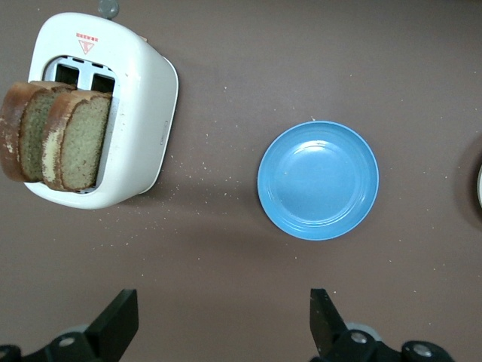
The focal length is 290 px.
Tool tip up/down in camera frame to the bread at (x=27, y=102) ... up
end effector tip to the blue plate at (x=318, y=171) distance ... 0.37 m
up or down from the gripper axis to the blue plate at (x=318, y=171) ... up
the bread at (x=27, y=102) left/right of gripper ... left
